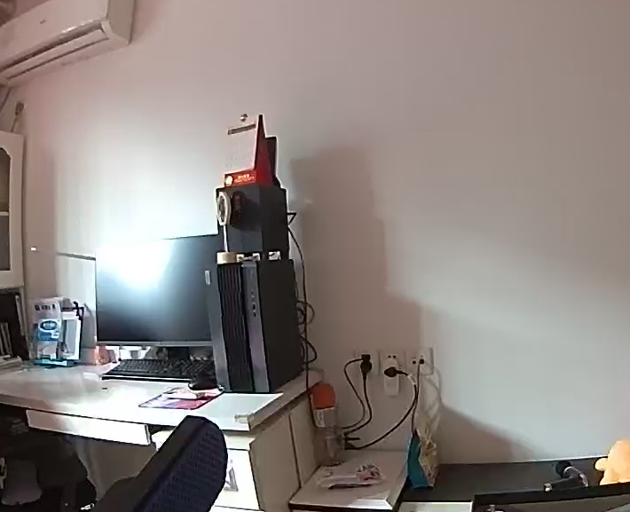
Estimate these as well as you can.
* **distance camera to the point at [421, 39]:** 1.7 m
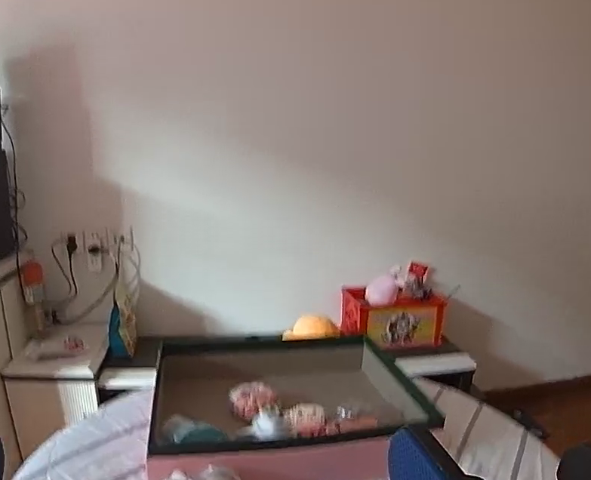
* **distance camera to the point at [515, 105]:** 1.7 m
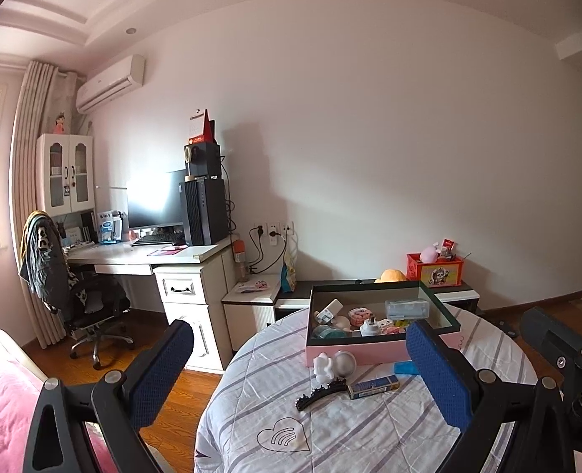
* **distance camera to the point at [461, 204]:** 1.4 m
